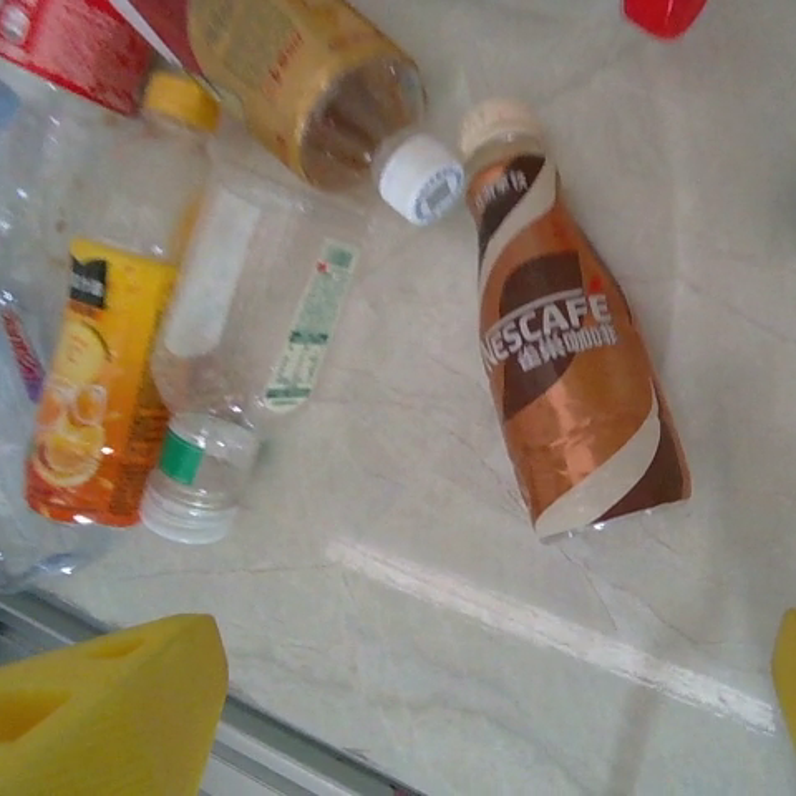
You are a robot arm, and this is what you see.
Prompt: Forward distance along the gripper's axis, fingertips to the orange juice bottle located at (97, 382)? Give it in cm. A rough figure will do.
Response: About 19 centimeters, forward only.

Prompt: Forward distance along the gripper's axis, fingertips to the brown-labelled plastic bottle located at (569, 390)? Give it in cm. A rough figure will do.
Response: About 12 centimeters, forward only.

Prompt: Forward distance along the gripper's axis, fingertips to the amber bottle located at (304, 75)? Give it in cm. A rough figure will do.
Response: About 19 centimeters, forward only.

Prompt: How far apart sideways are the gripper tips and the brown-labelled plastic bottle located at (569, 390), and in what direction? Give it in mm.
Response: About 24 millimeters to the right.

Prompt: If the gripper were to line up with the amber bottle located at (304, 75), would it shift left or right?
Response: Left, judging by the image.

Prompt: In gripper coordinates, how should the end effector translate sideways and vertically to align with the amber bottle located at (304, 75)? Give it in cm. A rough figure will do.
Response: In the gripper's own frame, pointing the fingers straight at the amber bottle located at (304, 75) calls for a shift of 7 centimeters to the left and 7 centimeters up.

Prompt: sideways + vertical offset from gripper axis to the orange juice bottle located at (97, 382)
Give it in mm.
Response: Shift 171 millimeters to the left and 44 millimeters down.

